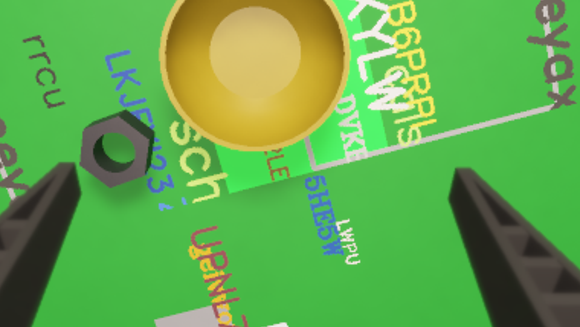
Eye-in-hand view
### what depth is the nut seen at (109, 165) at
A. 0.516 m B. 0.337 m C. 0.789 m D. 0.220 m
B

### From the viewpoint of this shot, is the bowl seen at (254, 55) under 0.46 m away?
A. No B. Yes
B

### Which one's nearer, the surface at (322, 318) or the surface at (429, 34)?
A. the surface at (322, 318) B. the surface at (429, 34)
B

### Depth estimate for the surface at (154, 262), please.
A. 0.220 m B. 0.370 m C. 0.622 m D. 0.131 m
B

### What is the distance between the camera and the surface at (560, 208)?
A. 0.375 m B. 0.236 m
A

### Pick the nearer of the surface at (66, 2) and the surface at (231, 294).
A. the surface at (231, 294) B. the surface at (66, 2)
B

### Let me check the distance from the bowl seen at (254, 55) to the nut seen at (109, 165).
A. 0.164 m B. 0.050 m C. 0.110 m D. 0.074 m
C

